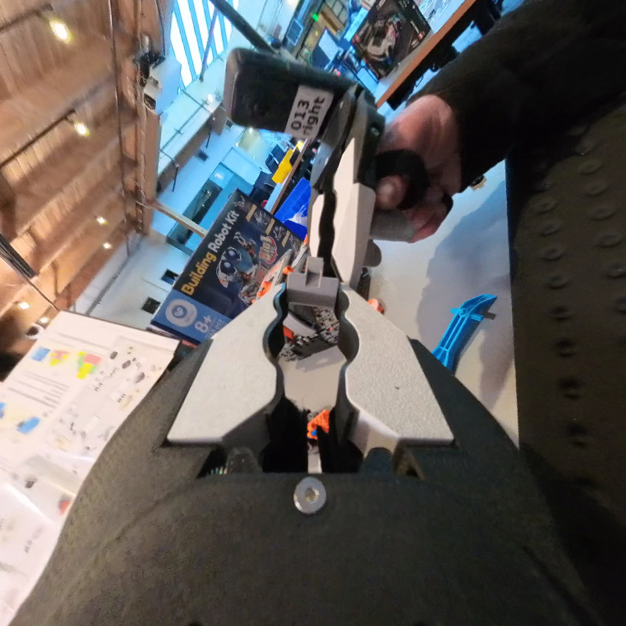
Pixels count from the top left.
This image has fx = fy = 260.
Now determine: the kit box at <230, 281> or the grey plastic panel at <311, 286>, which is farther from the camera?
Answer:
the kit box
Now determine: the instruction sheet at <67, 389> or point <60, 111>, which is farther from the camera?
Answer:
point <60, 111>
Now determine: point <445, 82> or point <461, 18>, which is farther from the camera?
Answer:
point <461, 18>
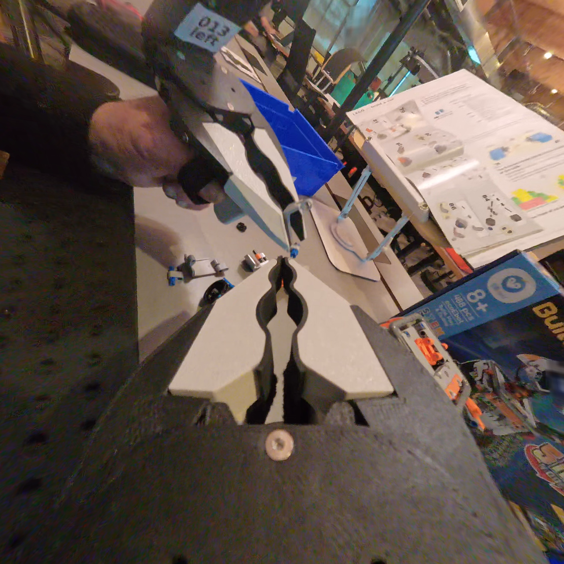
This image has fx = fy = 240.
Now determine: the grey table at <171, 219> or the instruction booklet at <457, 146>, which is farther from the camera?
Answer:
the instruction booklet
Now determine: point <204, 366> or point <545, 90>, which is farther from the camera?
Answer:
point <545, 90>
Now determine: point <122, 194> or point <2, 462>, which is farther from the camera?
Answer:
point <122, 194>
